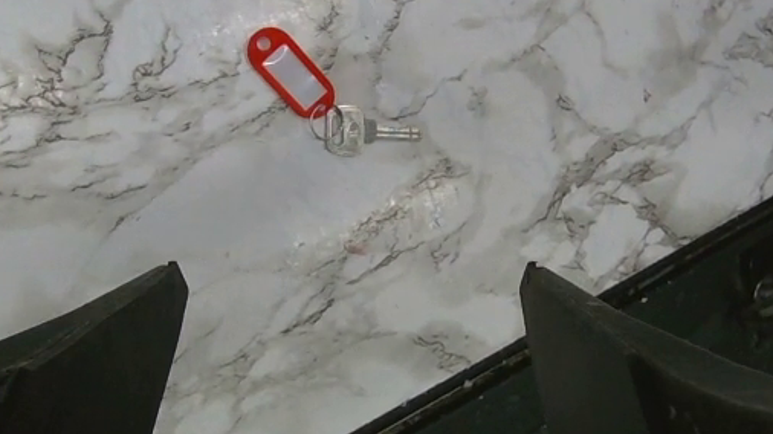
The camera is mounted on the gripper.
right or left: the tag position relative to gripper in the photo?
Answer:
left
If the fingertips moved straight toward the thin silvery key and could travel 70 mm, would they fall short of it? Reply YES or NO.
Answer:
YES
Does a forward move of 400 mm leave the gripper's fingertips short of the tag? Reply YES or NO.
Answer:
NO
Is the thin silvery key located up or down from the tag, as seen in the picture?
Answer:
down
